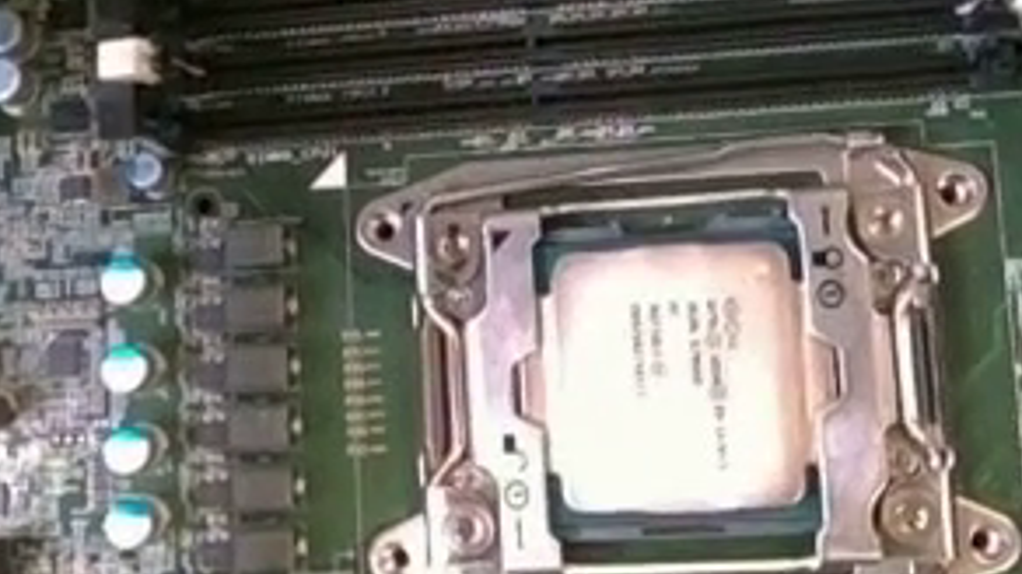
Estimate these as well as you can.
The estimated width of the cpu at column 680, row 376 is 1.6 inches.
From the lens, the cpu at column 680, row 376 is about 8.7 inches away.
